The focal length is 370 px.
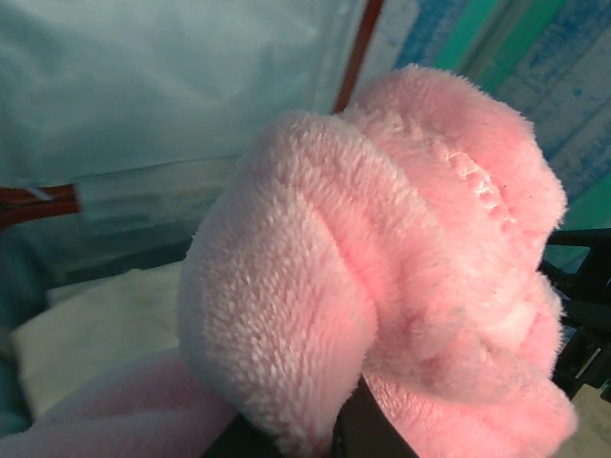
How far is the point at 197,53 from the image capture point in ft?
1.205

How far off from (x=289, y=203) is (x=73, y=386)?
363 mm

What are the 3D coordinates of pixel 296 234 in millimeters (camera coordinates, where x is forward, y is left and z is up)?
(70, 2, -1)

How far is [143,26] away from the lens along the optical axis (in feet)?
1.078

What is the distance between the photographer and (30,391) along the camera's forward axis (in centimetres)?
32.7

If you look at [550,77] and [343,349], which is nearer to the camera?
[343,349]

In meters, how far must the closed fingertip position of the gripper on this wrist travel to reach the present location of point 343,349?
0.032

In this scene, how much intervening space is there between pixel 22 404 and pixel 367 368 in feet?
1.222

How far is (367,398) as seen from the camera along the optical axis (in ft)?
0.212

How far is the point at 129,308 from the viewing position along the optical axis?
0.377m

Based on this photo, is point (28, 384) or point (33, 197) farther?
point (33, 197)

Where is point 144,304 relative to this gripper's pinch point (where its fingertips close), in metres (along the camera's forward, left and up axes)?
(0.287, 0.168, -0.045)

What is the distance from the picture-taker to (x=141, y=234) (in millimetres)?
473

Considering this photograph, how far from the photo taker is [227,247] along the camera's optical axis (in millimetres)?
71

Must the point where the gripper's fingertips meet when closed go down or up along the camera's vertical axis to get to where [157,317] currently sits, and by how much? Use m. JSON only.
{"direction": "down", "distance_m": 0.057}

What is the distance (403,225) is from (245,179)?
0.111 ft

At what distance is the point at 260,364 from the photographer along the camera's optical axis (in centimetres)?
6.1

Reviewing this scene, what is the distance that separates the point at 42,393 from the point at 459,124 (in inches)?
15.69

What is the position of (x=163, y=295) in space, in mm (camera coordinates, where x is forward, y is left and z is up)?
(394, 152, -70)

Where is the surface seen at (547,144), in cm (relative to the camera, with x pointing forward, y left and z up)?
(65.4, -42.6, 15.1)

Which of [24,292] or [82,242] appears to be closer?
[24,292]

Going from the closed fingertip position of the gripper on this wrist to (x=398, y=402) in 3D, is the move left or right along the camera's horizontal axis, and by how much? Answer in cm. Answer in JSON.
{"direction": "right", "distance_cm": 2.1}

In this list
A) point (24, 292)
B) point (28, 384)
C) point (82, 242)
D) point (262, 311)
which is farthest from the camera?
point (82, 242)

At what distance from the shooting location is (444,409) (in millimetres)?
89

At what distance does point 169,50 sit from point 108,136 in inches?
4.49

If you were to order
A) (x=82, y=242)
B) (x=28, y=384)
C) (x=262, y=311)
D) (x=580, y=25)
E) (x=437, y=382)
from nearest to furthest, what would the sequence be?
(x=262, y=311) < (x=437, y=382) < (x=28, y=384) < (x=82, y=242) < (x=580, y=25)

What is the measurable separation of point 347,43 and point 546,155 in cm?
44.7
